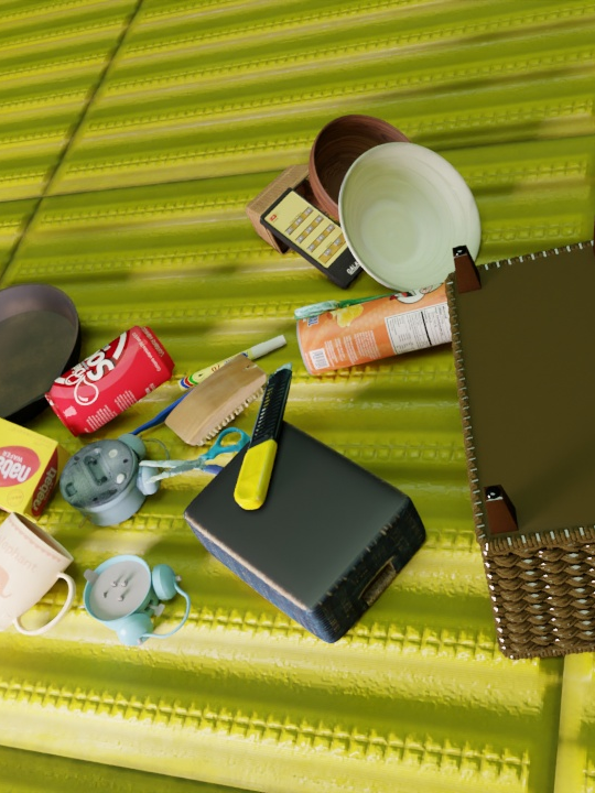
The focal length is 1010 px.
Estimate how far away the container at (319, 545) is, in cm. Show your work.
Edges: (232, 458), (386, 588)
Real span across the line of sight ~ 19.1 cm
Span in pixels = sqrt((386 - 232)**2 + (588 - 458)**2) = 202 px
Depth = focal length * real span / span in pixels = 1010 * 19.1 / 202 = 95.5 cm
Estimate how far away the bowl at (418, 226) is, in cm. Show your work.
Edges: (407, 141), (407, 292)
Real span across the line of sight ~ 16.9 cm
Span in pixels = 292 - 141 = 151 px
Depth = focal length * real span / span in pixels = 1010 * 16.9 / 151 = 113.0 cm
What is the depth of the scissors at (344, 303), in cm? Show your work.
Edges: (294, 316), (398, 292)
Real span across the line of sight ~ 11.8 cm
Span in pixels = sqrt((398 - 294)**2 + (316 - 292)**2) = 107 px
Depth = focal length * real span / span in pixels = 1010 * 11.8 / 107 = 111.4 cm
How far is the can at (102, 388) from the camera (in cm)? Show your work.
Edges: (57, 417), (162, 344)
Real span across the line of sight ~ 14.8 cm
Span in pixels = sqrt((162 - 57)**2 + (417 - 344)**2) = 128 px
Depth = focal length * real span / span in pixels = 1010 * 14.8 / 128 = 116.8 cm
